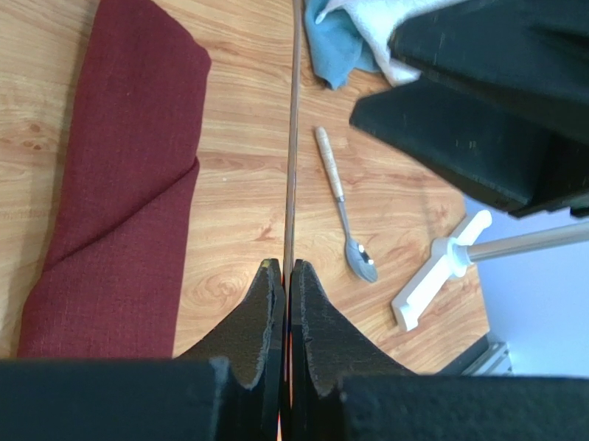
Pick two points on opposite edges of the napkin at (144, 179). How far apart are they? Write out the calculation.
Real size ≈ 8.4 cm
Endpoints: (64, 168), (194, 187)
Size in the image = sqrt((194 - 64)^2 + (187 - 168)^2) = 131 px
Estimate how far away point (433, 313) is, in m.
0.63
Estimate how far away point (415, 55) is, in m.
0.13
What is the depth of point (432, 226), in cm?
68.5
